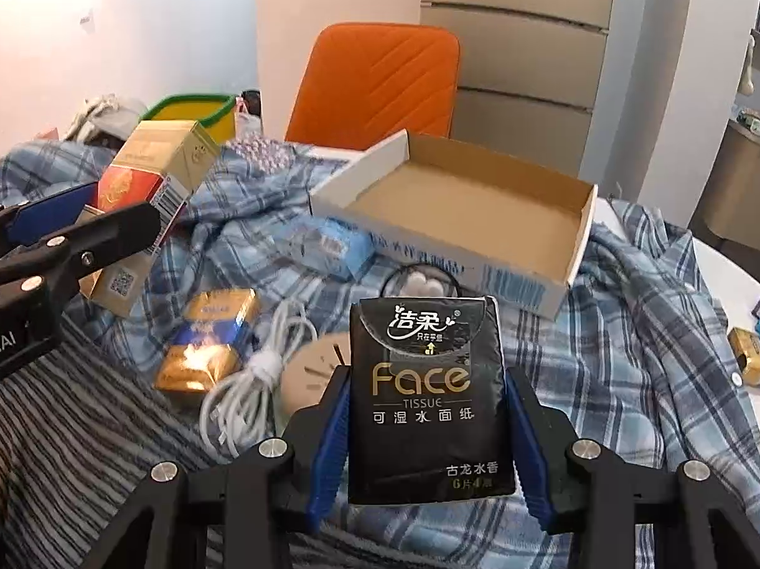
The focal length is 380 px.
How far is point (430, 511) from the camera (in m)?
0.172
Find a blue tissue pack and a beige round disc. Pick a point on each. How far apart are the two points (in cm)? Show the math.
Blue tissue pack: at (323, 245), depth ≈ 29.6 cm
Beige round disc: at (306, 374), depth ≈ 20.2 cm
Gap in the image plane ≈ 8.1 cm
Depth gap = 29.6 − 20.2 = 9.4 cm
Total distance = √(gap in the image plane² + depth gap²) = √(8.1² + 9.4²) = 12.4 cm
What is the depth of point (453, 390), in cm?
10.3
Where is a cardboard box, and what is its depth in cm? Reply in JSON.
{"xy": [503, 223], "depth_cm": 38.0}
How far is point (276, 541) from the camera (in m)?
0.050
